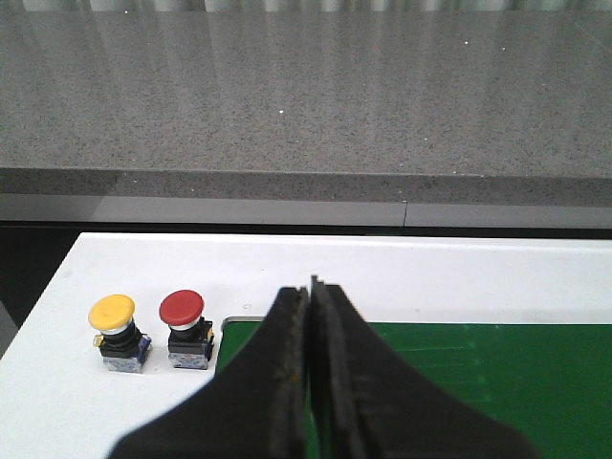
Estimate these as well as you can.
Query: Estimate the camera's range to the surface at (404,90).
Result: 70.4 cm
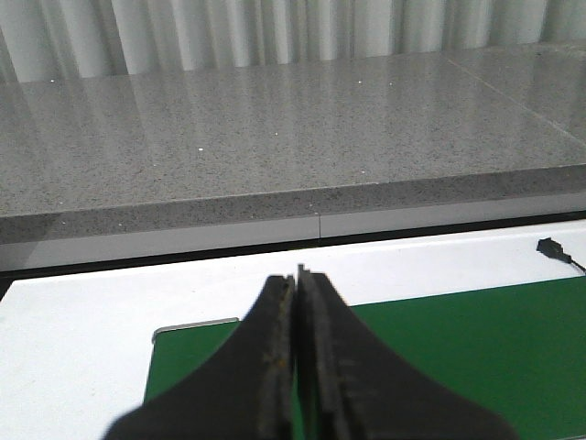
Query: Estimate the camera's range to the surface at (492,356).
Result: 37.2 cm
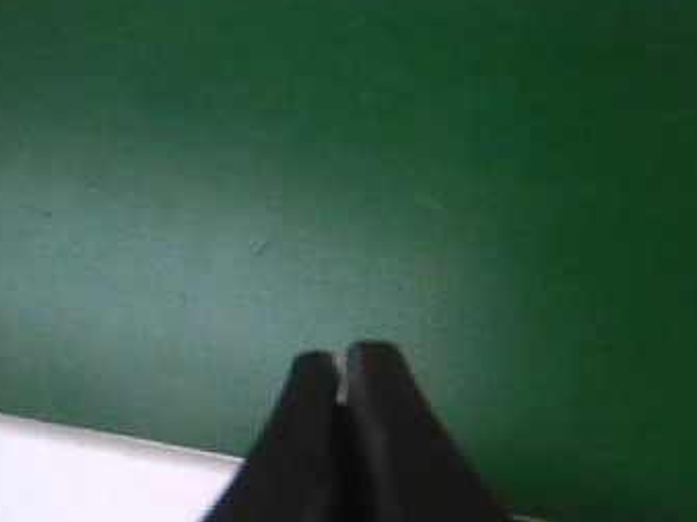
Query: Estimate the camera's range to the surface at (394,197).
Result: 24.8 cm
